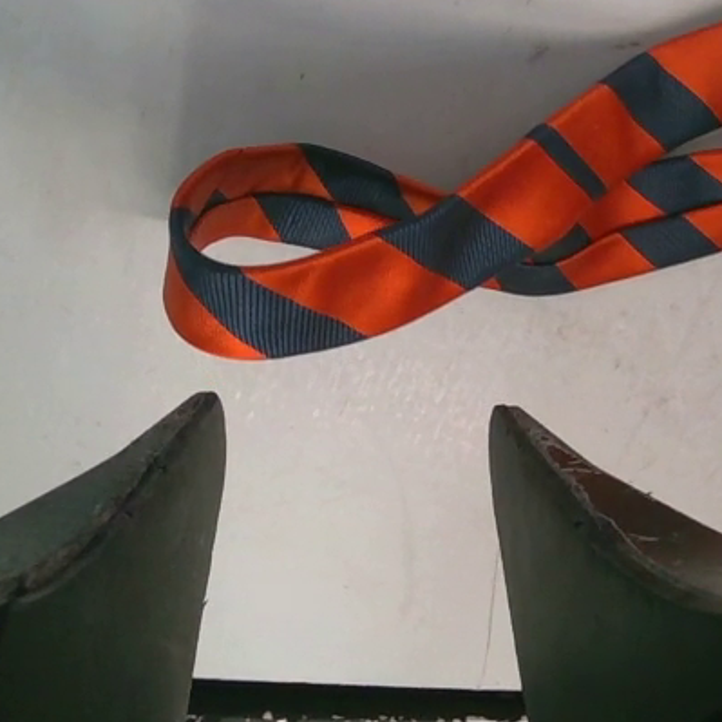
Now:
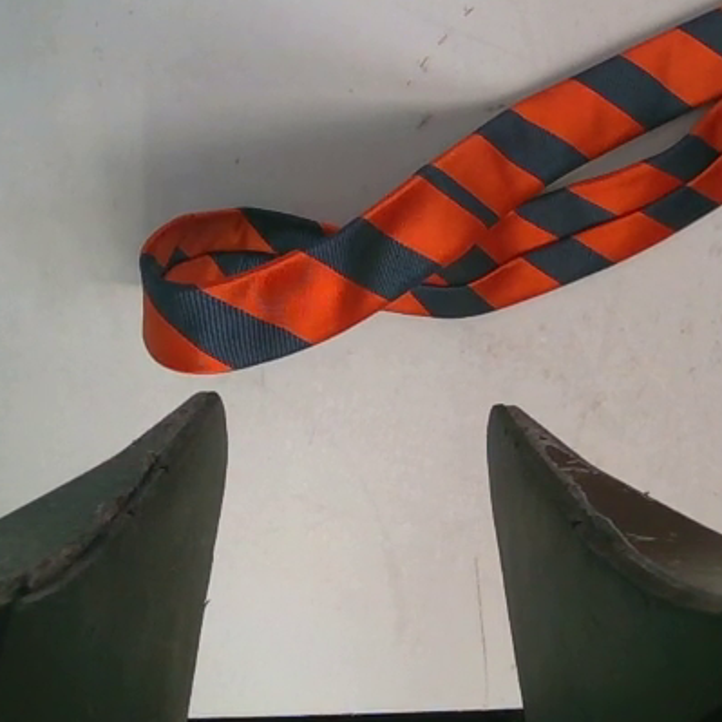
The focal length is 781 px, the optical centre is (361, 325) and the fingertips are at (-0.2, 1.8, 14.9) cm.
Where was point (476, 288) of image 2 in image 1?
[563, 267]
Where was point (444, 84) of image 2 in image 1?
[572, 7]
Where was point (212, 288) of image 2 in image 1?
[259, 273]
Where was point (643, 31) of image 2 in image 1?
out of view
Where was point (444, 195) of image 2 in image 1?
[554, 164]
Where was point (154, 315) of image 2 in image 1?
[180, 285]
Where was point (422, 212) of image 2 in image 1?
[527, 187]
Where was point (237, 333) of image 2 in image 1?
[281, 323]
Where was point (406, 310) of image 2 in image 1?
[480, 288]
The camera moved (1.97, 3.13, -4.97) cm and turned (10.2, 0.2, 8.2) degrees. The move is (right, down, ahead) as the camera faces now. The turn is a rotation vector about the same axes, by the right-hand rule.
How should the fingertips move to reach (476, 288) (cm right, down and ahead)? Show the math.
Same point in image 1: (563, 267)
Lens distortion: small
With the camera's turn undone = (563, 267) rotated by (-10.2, -0.2, -8.2) degrees = (560, 378)
Parallax in y = 378 - 288 = 90 px
Pixels from centre = 378 - 325 = 53 px
Depth = (focal length * move down - pixels from centre * move ahead) / parallax = (781 * 3.13 - 53 * (-4.97)) / 90 = (2444.53 - (-263.41)) / 90 = 2707.94 / 90 = 30.1 cm
Right of the camera = (x - centre x) * depth / focal length = (476 - 361) * 30.1 / 781 = 4.4 cm
Down from the camera = (y - centre y) * depth / focal length = (288 - 325) * 30.1 / 781 = -1.4 cm
From the fingertips = (right, down, depth) - fingertips = (4.4, -1.4, 30.1) - (-0.2, 1.8, 14.9) = (4.6, -3.2, 15.2) cm
Between the fingers? no
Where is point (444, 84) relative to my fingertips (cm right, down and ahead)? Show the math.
Same point in image 1: (572, 7)
Lens distortion: small
With the camera's turn undone = (572, 7) rotated by (-10.2, -0.2, -8.2) degrees = (522, 135)
Parallax in x = 522 - 444 = 78 px
Pixels from centre = 522 - 361 = 161 px
Depth = (focal length * move right - pixels from centre * move ahead) / parallax = (781 * 1.97 - 161 * (-4.97)) / 78 = (1538.57 - (-800.17)) / 78 = 2338.74 / 78 = 30.0 cm
Right of the camera = (x - centre x) * depth / focal length = (444 - 361) * 30.0 / 781 = 3.2 cm
Down from the camera = (y - centre y) * depth / focal length = (84 - 325) * 30.0 / 781 = -9.3 cm
From the fingertips = (right, down, depth) - fingertips = (3.2, -9.3, 30.0) - (-0.2, 1.8, 14.9) = (3.4, -11.1, 15.1) cm
Between the fingers? no
